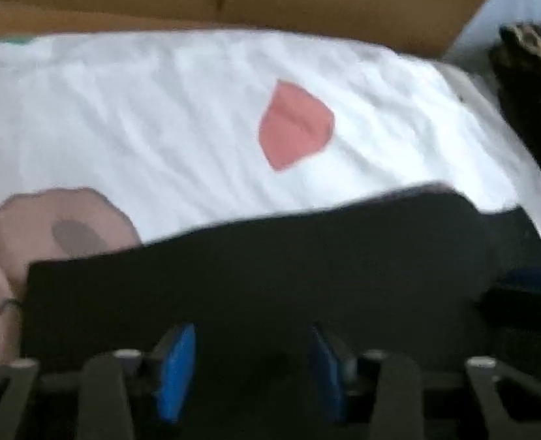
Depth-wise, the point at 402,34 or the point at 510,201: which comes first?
the point at 510,201
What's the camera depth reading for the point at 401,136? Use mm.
336 mm
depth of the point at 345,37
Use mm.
405 mm
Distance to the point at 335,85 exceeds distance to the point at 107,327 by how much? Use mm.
164 mm
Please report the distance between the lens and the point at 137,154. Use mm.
259 mm
